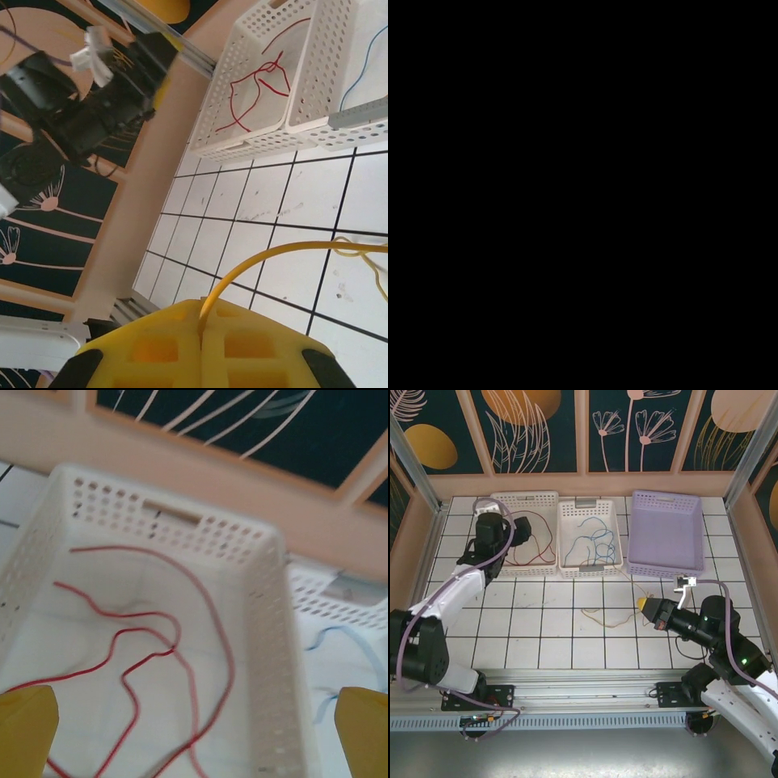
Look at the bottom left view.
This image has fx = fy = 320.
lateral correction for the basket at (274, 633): right
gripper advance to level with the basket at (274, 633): 19.4 centimetres
